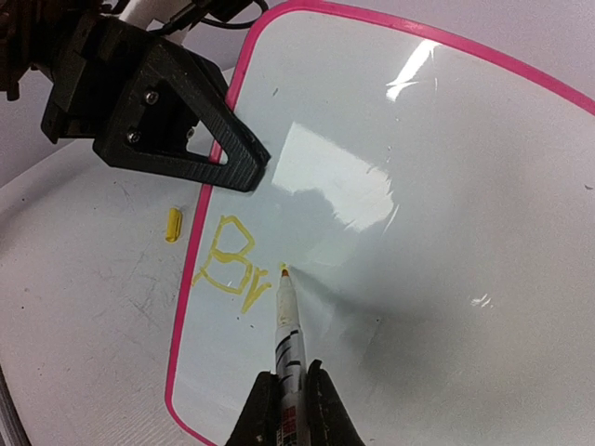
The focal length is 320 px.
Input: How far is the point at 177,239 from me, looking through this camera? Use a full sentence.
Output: Relative to the camera, the point at 177,239 sits at a depth of 13.6 inches.
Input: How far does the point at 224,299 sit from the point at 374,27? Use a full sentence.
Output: In the real scene, the point at 374,27 and the point at 224,299 are separated by 5.7 inches, point to point.
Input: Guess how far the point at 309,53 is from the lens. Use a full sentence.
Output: The estimated depth of the point at 309,53 from the camera is 4.8 inches.
